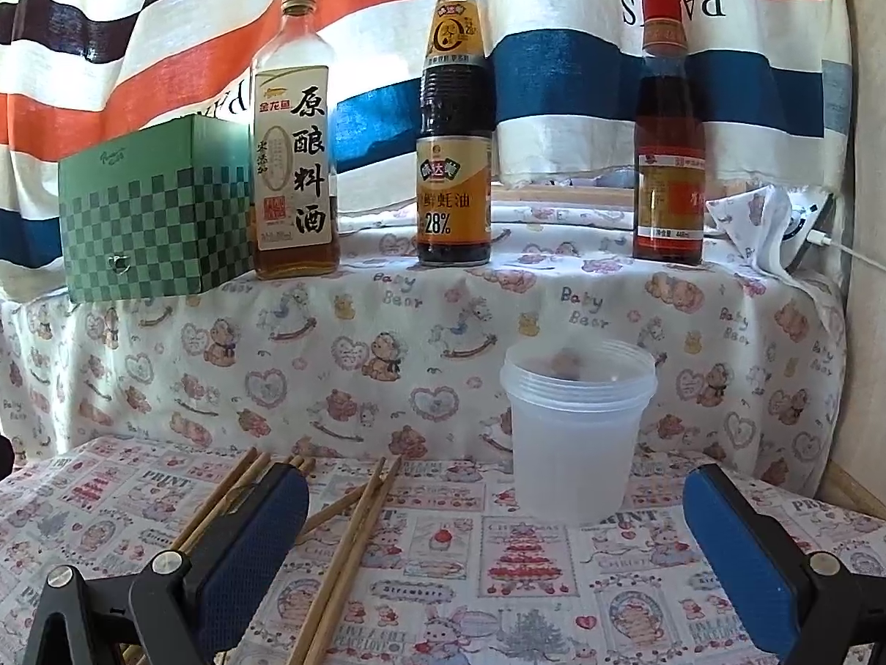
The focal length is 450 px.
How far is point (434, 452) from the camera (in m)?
0.343
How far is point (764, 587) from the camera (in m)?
0.061
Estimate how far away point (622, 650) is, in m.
0.170
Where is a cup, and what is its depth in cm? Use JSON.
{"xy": [573, 429], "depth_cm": 23.8}
